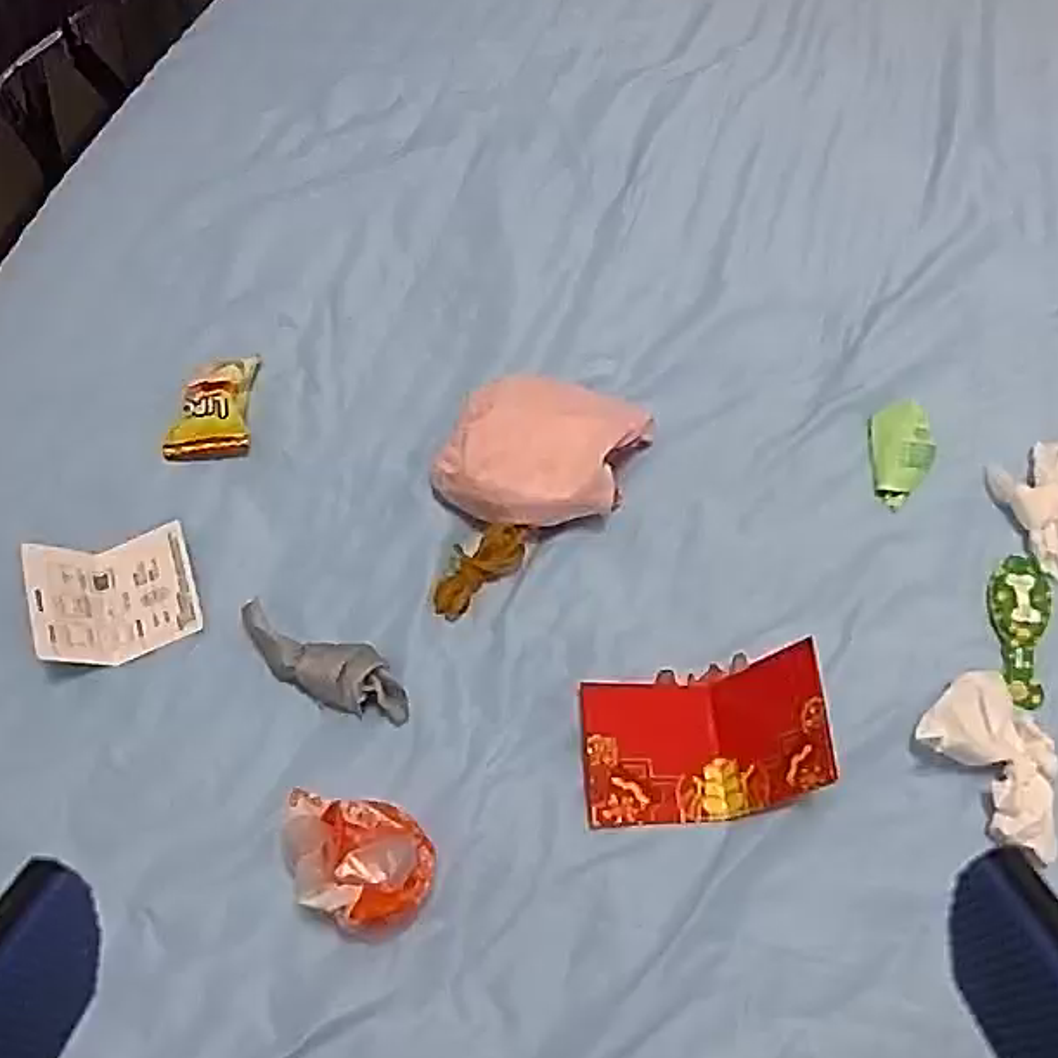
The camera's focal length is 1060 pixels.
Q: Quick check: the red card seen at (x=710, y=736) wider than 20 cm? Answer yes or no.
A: no
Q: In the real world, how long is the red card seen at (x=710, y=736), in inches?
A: Estimated 5.7 in.
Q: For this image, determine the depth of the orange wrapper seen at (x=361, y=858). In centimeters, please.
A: Around 57.2 cm.
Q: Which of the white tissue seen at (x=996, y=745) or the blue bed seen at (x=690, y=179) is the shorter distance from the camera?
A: The white tissue is closer to the camera.
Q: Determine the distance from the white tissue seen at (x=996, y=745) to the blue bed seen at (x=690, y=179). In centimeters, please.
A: The distance is about 52.4 cm.
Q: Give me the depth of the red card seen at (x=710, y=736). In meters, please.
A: I'd say 0.630 m.
